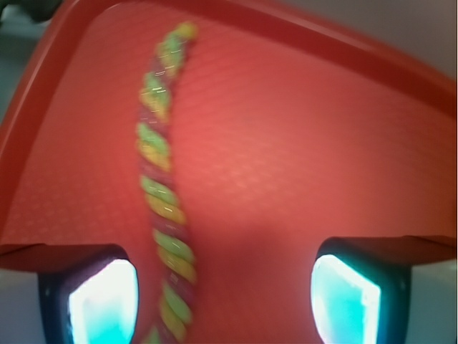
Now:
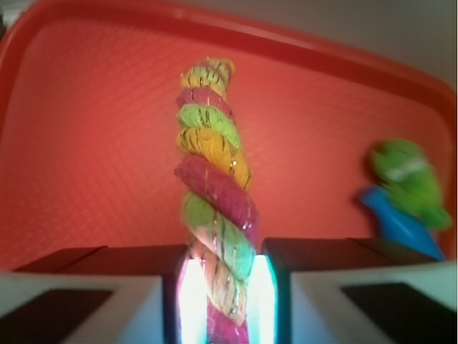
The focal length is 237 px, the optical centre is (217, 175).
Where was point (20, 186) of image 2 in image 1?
[58, 175]
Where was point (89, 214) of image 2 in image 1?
[137, 226]
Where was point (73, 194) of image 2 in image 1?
[122, 197]
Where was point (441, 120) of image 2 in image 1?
out of view
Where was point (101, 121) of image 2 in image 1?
[173, 115]
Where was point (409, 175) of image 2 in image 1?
out of view
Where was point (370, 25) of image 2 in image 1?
out of view
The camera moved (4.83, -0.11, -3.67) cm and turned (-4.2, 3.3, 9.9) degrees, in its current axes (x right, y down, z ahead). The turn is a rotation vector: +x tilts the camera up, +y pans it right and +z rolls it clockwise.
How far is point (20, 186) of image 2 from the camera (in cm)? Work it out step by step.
Match in image 1: (58, 175)
Lens distortion: too large to triangulate
Estimated depth ~ 18.3 cm
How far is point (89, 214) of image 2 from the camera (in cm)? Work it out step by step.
Match in image 1: (137, 226)
Lens distortion: small
Corrected for the turn = (137, 226) rotated by (4.2, -3.3, -9.9) degrees = (132, 223)
Shift in x = 132 - 89 = 43 px
Pixels from centre = 132 - 217 = -85 px
Depth = (focal length * move right - pixels from centre * move ahead) / shift = (237 * 4.83 - (-85) * (-3.67)) / 43 = (1144.71 - 311.95) / 43 = 832.76 / 43 = 19.4 cm
